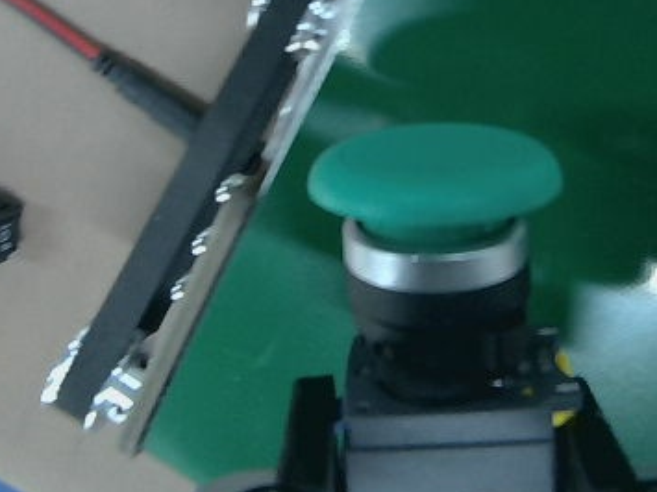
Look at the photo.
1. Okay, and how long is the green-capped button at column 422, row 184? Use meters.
0.042 meters
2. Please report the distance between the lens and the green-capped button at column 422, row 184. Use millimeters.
136 millimeters
